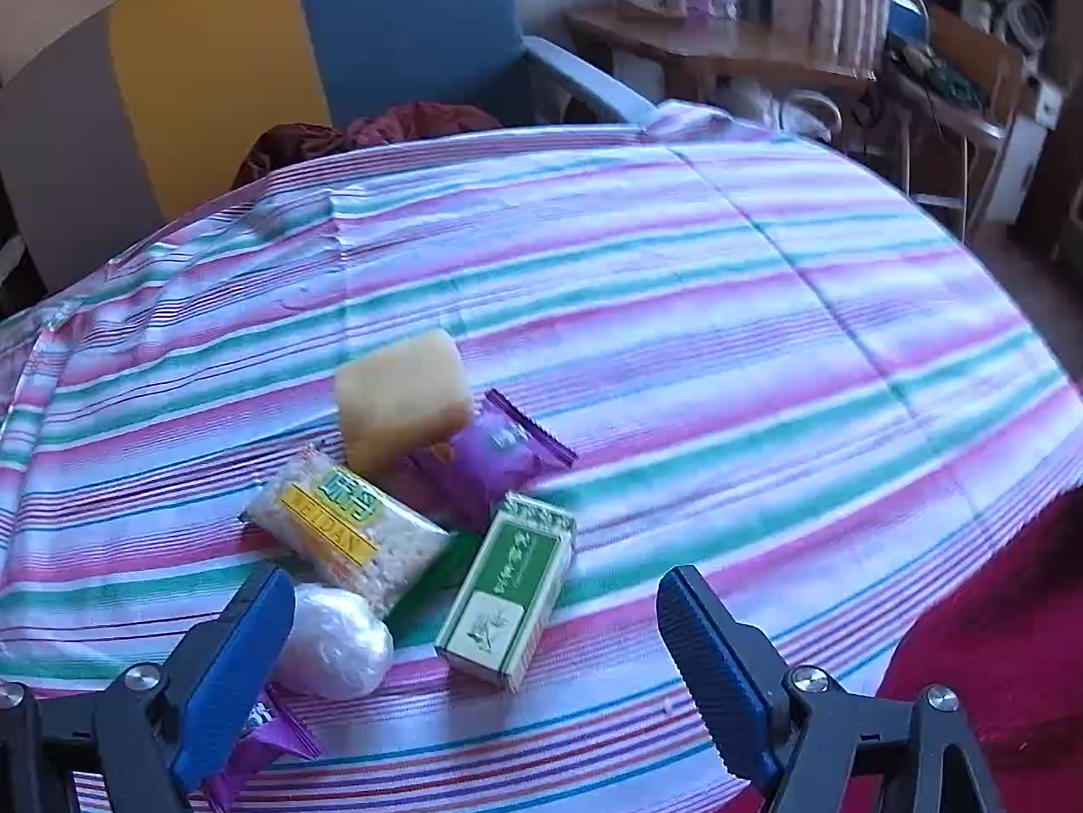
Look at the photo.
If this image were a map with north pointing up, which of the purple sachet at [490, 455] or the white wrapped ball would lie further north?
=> the purple sachet
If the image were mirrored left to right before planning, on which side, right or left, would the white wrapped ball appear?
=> right
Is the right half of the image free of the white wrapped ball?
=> yes
